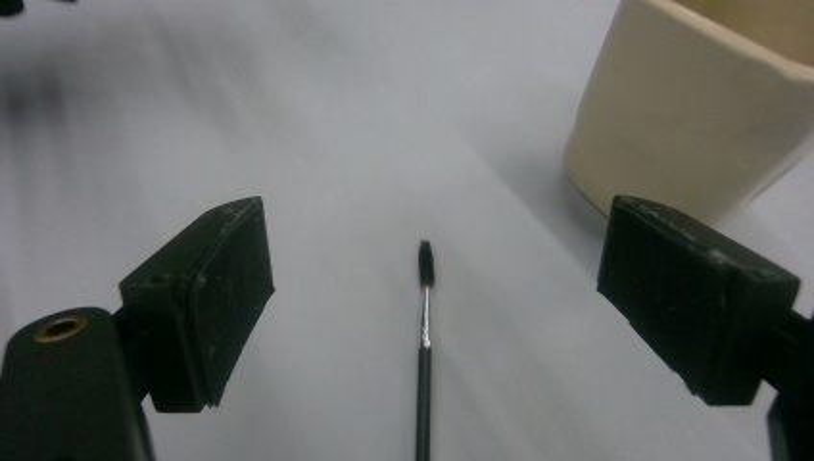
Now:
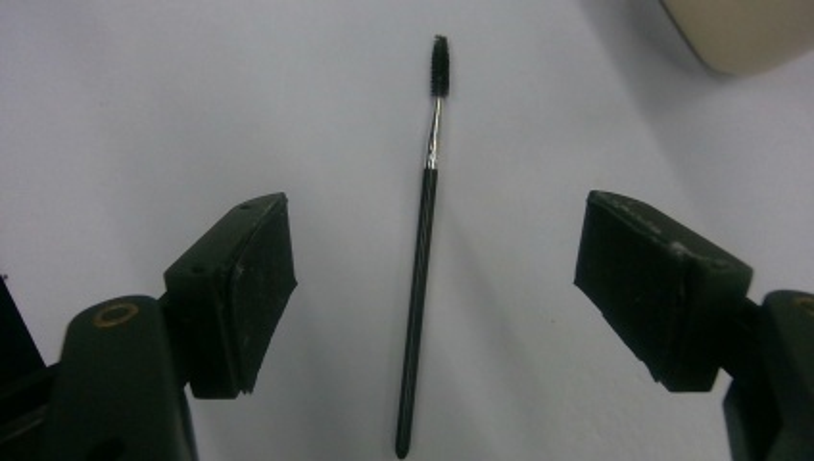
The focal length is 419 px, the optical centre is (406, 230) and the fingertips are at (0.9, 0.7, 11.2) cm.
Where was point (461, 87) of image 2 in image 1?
[446, 278]
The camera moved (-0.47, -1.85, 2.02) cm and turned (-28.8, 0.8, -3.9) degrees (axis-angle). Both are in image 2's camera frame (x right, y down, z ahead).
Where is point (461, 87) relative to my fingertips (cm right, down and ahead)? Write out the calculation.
In image 1: (446, 278)
Lens distortion: small
Without the rotation = (446, 278) rotated by (28.8, -0.8, 3.9) degrees = (447, 61)
Disparity in y = 61 - 87 = -26 px
Pixels from centre = 61 - 230 = -169 px
Depth = (focal length · move down - pixels from centre · move ahead) / disparity = (419 · (-1.85) - (-169) · 2.02) / (-26) = (-775.15 - (-341.38)) / (-26) = -433.77 / (-26) = 16.7 cm
Right of the camera = (x - centre x) · depth / focal length = (461 - 406) · 16.7 / 419 = 2.2 cm
Down from the camera = (y - centre y) · depth / focal length = (87 - 230) · 16.7 / 419 = -5.7 cm
From the fingertips = (right, down, depth) - fingertips = (2.2, -5.7, 16.7) - (0.9, 0.7, 11.2) = (1.3, -6.4, 5.5) cm
Between the fingers? no
